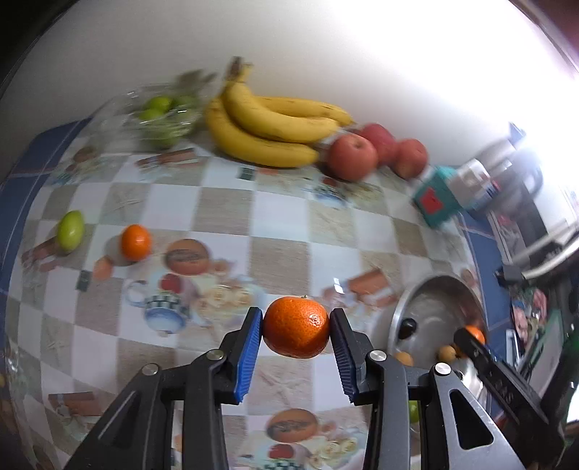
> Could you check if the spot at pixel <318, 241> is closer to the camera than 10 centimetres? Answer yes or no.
No
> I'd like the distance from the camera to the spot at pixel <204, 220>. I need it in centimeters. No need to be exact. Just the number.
23
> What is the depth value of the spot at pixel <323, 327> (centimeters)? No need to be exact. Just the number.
11
